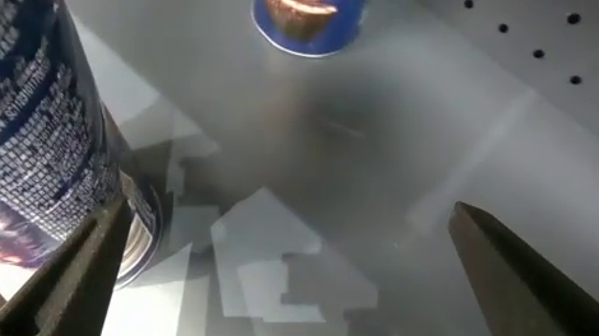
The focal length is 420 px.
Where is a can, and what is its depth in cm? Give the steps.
Pixel: (309, 26)
Opposite edges: (258, 26), (358, 26)
Apparent size = 358 - 258 = 100 px
Real size ~ 5.8 cm
Distance from the camera = focal length * real size / apparent size = 420 * 5.8 / 100 = 24.4 cm
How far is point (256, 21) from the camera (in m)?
0.247
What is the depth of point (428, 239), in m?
0.217
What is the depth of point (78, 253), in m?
0.093
